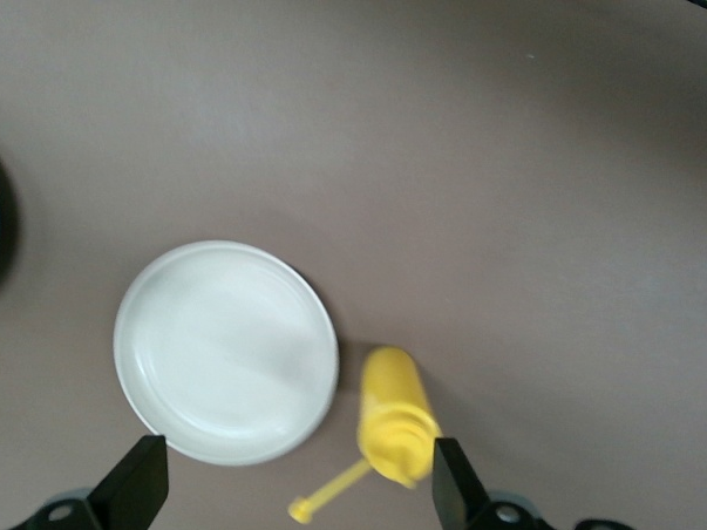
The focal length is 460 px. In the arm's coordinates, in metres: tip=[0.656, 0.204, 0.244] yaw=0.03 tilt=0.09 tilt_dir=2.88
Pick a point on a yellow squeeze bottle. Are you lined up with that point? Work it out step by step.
Yellow squeeze bottle: pixel (393, 409)
Where the gripper would land: (343, 325)
Gap right in the picture: about 0.037 m
Gap up in the picture: about -0.026 m
Picture right, in the arm's axes = (cos(yaw), sin(yaw)) = (cos(0.03), sin(0.03)) = (1.000, 0.030)
Picture up, in the arm's axes = (-sin(yaw), cos(yaw)) = (-0.030, 1.000)
Move = gap right * picture right + gap up * picture up = 0.037 * (1.000, 0.030) + (-0.026) * (-0.030, 1.000) = (0.038, -0.025) m
Goal = tip + move = (0.656, 0.204) + (0.038, -0.025) = (0.694, 0.179) m
Length of the move = sqrt(0.038^2 + (-0.025)^2) = 0.045 m
Lined up (within 0.02 m)? 0.045 >= 0.02, so no
